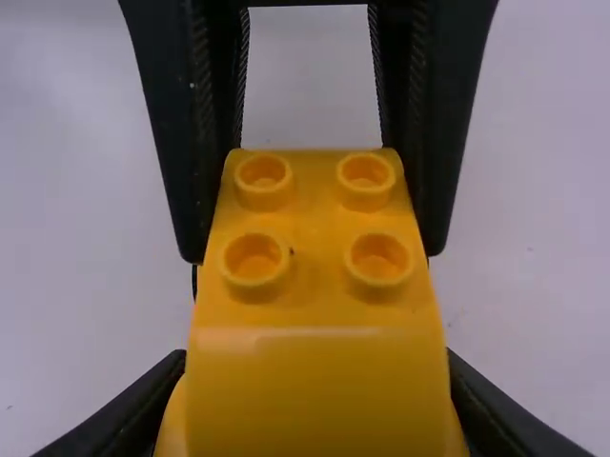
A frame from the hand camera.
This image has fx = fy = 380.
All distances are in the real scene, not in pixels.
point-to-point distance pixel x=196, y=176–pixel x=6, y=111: 6.8 inches.
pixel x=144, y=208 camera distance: 5.5 inches.
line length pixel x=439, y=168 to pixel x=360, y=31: 7.9 inches.
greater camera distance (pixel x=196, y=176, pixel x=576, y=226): Pixel x=576, y=226.
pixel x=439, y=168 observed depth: 2.4 inches.
